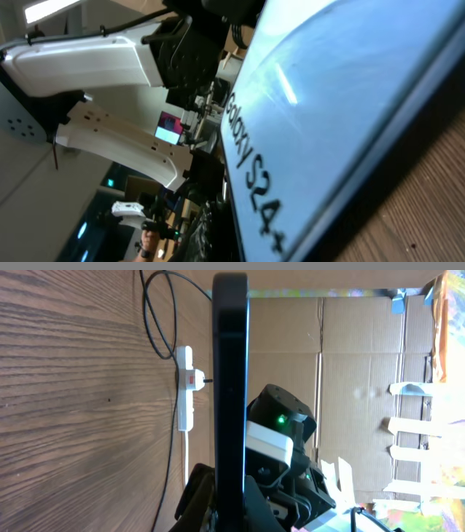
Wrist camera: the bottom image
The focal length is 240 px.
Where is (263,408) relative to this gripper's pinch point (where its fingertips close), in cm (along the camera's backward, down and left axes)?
(-15.4, -2.7, -3.3)

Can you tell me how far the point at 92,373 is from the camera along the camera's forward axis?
0.27 meters

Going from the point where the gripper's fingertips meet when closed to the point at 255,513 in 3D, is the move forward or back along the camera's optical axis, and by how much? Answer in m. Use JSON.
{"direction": "back", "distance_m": 0.033}

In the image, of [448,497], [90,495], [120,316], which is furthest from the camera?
[448,497]

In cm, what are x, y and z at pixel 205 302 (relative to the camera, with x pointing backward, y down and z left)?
(-85.0, -35.5, 10.0)

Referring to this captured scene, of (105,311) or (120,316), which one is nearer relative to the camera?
(105,311)

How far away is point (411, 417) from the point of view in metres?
0.91

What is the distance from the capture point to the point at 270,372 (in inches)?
37.53

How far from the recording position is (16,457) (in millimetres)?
185

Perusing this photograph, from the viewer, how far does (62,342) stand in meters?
0.23

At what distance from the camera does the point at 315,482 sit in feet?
0.97

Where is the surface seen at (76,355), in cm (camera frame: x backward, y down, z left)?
(-24.6, -4.9, 16.5)

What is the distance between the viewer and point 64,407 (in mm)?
231

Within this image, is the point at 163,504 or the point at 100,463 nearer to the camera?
the point at 100,463

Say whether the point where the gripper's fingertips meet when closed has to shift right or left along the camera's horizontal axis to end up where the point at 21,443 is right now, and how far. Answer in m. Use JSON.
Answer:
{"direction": "left", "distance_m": 0.170}

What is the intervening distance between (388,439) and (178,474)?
0.83 metres

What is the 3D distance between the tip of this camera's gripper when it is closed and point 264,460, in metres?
0.07

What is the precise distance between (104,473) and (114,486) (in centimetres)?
3.6

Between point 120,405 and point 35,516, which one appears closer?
point 35,516

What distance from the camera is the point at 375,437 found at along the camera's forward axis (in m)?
0.94

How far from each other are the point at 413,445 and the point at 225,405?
1.12m

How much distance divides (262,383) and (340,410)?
32.9 cm

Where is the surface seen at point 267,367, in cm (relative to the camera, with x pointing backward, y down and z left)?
(-95.3, -13.8, -13.7)

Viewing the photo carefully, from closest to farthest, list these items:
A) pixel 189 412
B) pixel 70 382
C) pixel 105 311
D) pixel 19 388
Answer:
pixel 19 388
pixel 70 382
pixel 105 311
pixel 189 412

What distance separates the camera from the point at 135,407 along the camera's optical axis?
370 millimetres

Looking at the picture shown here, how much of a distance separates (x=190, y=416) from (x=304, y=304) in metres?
0.66

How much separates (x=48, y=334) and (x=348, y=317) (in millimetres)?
966
